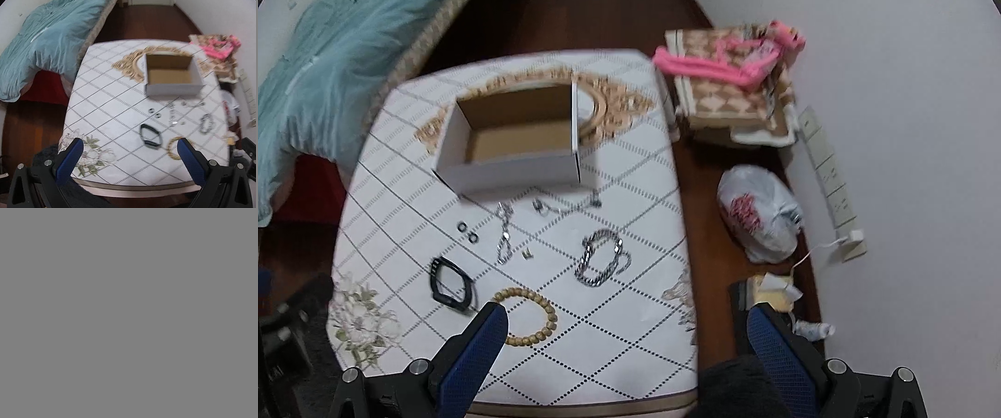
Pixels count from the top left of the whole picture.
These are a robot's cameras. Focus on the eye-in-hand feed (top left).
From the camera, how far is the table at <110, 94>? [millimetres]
Roughly 378 millimetres.

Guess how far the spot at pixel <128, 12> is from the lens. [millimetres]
Its depth is about 1517 millimetres.

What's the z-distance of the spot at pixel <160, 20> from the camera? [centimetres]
Looks like 131.2 centimetres.

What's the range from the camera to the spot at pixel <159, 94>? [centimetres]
Depth: 34.3 centimetres.

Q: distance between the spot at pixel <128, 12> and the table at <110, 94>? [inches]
About 76.6 inches, straight-line.

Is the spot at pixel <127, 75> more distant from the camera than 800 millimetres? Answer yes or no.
no

